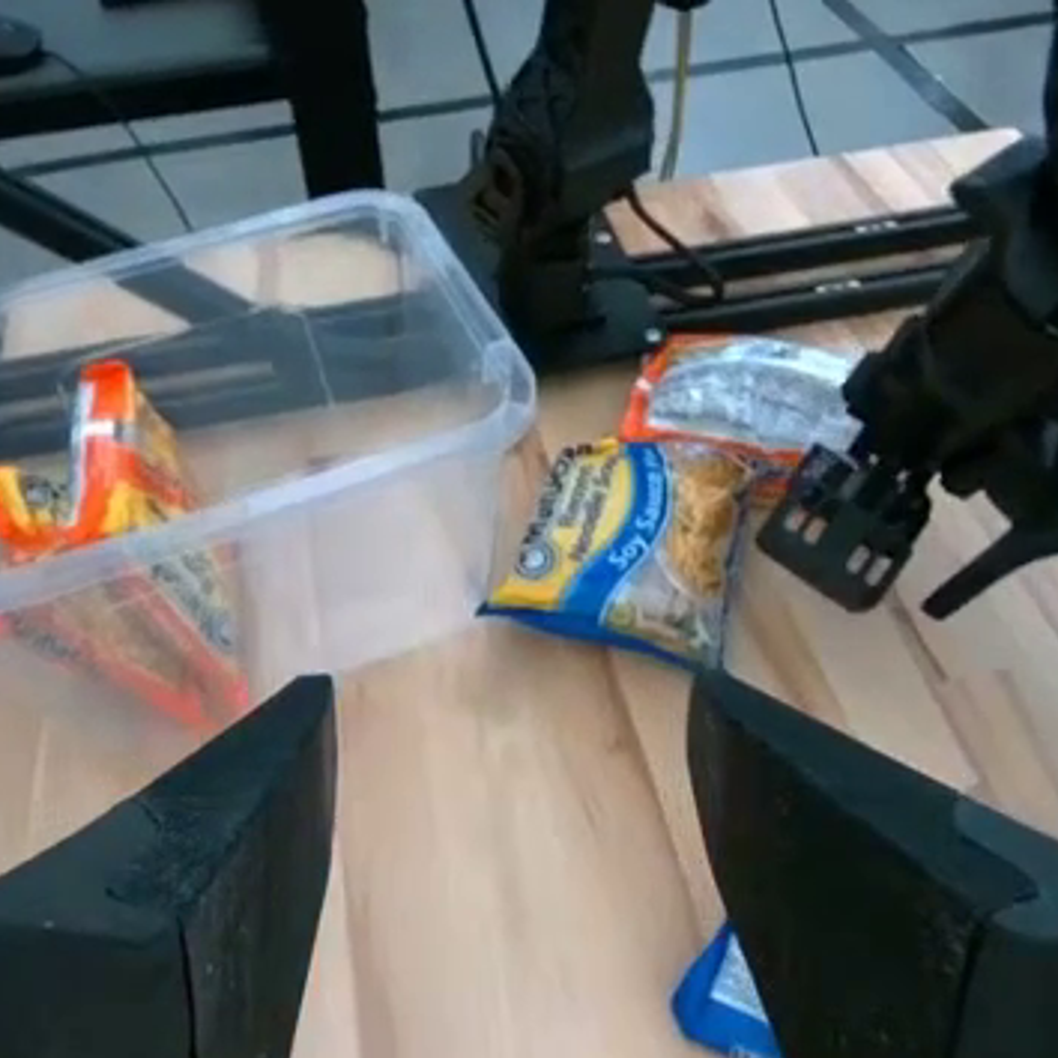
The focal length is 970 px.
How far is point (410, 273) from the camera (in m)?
0.486
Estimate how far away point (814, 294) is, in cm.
60.4
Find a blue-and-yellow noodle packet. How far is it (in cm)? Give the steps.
Pixel: (629, 548)
Edge pixels: (537, 516), (733, 566)
Apparent size = sqrt((733 - 537)^2 + (566 - 516)^2) = 202 px
Physical size: about 9.5 cm
Depth = focal length * physical size / apparent size = 970 * 9.5 / 202 = 45.6 cm
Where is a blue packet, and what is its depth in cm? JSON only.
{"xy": [715, 999], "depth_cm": 35.3}
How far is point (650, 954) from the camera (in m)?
0.377
